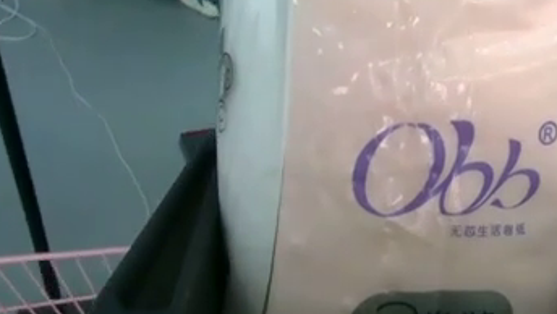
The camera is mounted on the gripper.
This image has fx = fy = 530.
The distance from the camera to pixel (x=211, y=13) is 2.42 meters.
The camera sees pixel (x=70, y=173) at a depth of 1.69 meters.
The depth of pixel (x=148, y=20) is 2.35 meters.
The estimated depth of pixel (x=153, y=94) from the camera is 2.02 meters.
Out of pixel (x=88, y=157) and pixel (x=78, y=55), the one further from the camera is pixel (x=78, y=55).
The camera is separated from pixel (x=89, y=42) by 2.16 meters.
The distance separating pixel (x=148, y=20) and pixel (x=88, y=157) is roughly 0.84 meters.
